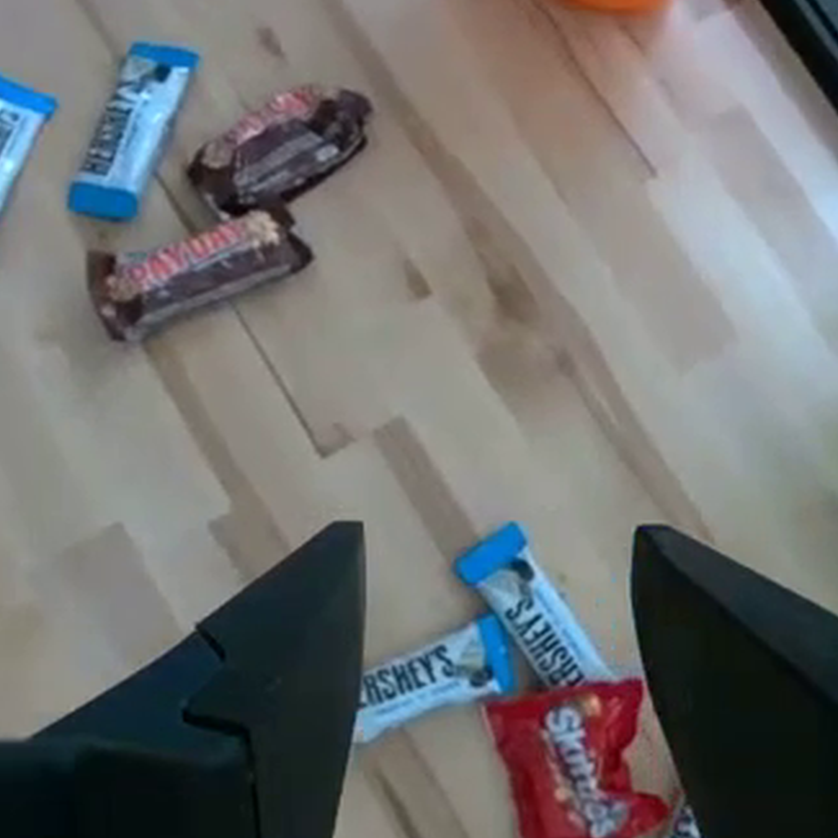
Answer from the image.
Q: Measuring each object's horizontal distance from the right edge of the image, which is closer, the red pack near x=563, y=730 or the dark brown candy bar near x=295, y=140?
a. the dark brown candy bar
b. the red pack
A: b. the red pack
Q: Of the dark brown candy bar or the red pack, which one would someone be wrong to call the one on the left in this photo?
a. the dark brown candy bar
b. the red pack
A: b. the red pack
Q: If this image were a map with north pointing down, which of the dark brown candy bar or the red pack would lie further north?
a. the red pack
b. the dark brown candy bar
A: a. the red pack
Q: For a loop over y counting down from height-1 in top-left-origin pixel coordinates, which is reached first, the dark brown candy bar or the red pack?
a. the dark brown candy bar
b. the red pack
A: b. the red pack
